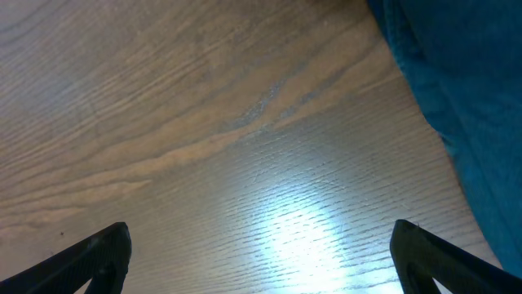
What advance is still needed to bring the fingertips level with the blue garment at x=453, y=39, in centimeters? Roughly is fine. About 11 centimetres, forward only.
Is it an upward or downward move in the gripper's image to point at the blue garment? That's a move up.
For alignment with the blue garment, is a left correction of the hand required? no
